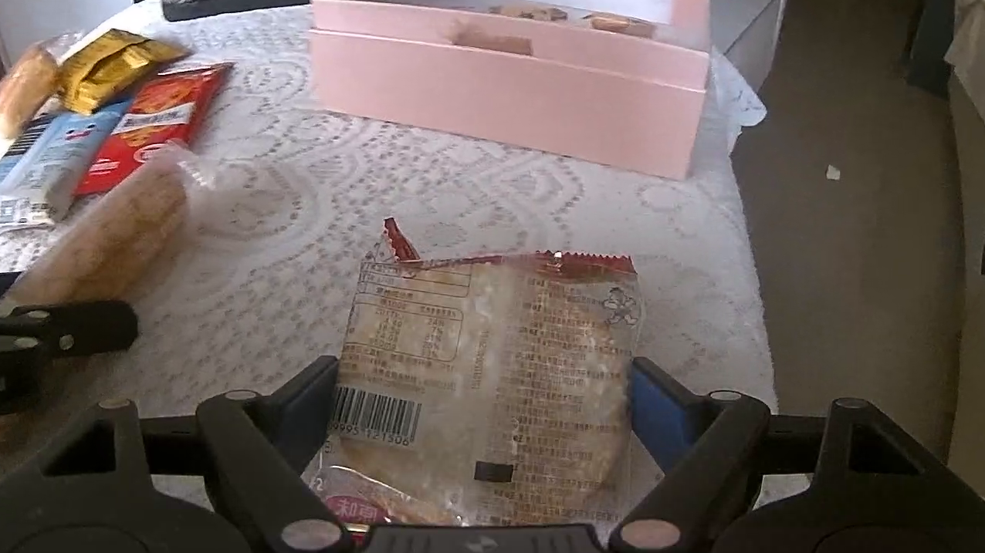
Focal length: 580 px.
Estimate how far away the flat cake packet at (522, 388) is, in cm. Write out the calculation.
Real span ≈ 6.7 cm
Edge pixels: (340, 362), (628, 404)
Span in the image = √((628 - 340)² + (404 - 362)²) = 291 px
Depth = focal length · real span / span in the image = 580 · 6.7 / 291 = 13.4 cm
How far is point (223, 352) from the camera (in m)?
0.186
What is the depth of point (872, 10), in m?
2.196
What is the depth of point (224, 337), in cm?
19.2
